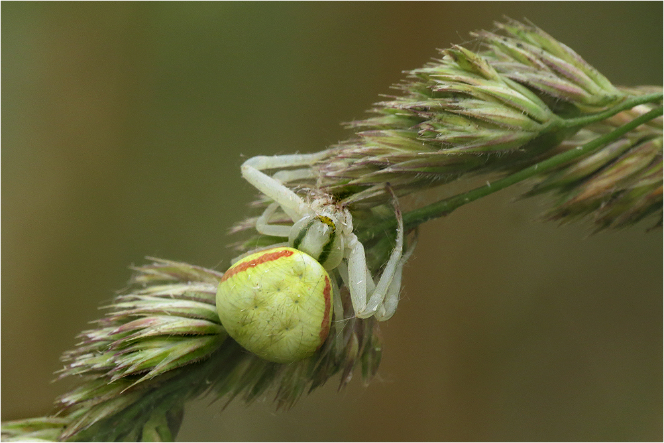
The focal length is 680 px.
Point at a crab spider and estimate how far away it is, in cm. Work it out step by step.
Pixel: (327, 234)
Endpoints: (250, 158), (396, 303)
Size in pixels = √((396 - 250)² + (303 - 158)²) = 206 px
Physical size ≈ 1.2 cm
Depth = focal length · physical size / size in pixels = 680 · 1.2 / 206 = 4.0 cm
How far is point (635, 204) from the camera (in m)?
0.04
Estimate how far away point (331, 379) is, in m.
0.04
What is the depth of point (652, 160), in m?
0.04
